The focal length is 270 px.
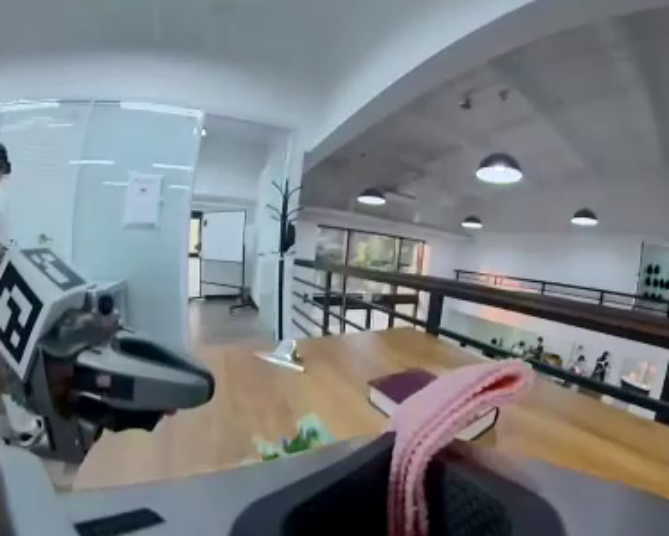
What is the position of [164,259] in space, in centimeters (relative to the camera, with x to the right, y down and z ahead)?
(-162.4, -10.5, 254.9)

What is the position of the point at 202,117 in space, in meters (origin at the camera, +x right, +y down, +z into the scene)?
(-1.340, -1.463, 2.555)

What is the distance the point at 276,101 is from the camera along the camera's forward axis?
2.735m

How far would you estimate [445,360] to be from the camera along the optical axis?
0.754m

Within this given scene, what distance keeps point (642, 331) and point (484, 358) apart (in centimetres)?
48.4

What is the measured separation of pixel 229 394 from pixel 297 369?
188 mm

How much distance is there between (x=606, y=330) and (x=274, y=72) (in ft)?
11.156

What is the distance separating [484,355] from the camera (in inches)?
33.03

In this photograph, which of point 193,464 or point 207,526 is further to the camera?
point 193,464

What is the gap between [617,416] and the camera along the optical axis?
342mm

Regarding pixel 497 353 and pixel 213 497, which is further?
pixel 497 353

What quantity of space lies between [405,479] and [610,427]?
2.135ft

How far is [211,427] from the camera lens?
1.440 ft

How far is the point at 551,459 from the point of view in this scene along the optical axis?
0.934ft

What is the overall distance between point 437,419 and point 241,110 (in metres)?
3.190

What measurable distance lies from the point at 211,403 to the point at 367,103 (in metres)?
1.984

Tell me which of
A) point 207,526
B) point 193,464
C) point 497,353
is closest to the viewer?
point 207,526

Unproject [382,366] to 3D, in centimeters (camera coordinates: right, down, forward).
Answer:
(12.5, 27.2, 71.6)

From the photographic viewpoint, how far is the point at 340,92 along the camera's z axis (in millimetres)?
2352

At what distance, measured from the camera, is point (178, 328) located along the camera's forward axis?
2.626 meters

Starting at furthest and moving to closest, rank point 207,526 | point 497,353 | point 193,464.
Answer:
point 497,353 → point 193,464 → point 207,526

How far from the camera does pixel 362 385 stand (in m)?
0.603
